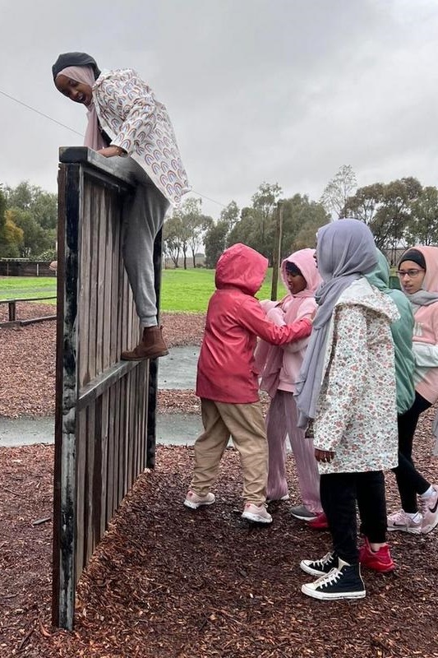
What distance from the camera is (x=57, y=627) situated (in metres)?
2.53

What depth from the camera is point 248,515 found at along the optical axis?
3682 mm

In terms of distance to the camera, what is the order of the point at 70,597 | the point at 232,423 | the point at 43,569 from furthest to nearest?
the point at 232,423 > the point at 43,569 > the point at 70,597

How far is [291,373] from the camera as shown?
376cm

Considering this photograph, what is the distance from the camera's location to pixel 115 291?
10.6ft

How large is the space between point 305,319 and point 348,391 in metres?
0.98

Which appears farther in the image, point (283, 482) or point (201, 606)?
point (283, 482)

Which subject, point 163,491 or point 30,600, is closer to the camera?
point 30,600

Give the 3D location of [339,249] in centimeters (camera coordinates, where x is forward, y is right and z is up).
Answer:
(291, 60, 39)

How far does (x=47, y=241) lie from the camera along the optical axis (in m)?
76.6

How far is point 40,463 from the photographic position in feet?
15.7

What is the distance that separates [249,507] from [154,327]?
51.1 inches

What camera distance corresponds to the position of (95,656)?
7.86 ft

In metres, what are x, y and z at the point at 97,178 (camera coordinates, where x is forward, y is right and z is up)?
(2.66, -0.55, 0.68)

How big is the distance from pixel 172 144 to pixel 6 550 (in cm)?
239

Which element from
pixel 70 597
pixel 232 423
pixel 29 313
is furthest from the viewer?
pixel 29 313

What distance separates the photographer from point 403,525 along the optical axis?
12.5 feet

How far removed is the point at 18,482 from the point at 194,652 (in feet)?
7.61

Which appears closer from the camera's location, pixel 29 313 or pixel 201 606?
pixel 201 606

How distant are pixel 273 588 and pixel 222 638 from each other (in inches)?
20.6

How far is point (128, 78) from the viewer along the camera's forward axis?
289 centimetres

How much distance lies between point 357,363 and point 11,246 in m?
66.6

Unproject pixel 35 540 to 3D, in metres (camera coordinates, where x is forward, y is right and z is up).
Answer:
(3.41, -1.06, -1.22)
